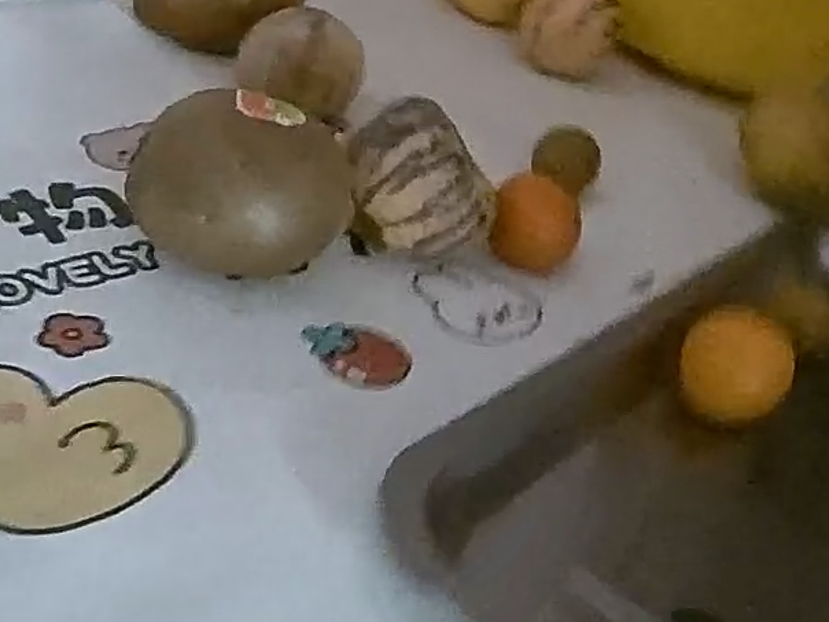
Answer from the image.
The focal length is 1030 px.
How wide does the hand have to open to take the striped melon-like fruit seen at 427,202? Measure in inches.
1.6 in.
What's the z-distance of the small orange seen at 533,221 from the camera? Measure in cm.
33.2 cm.
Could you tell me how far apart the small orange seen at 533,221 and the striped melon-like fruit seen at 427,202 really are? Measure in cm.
4.6 cm.
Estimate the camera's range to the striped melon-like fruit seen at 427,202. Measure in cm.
30.6 cm.
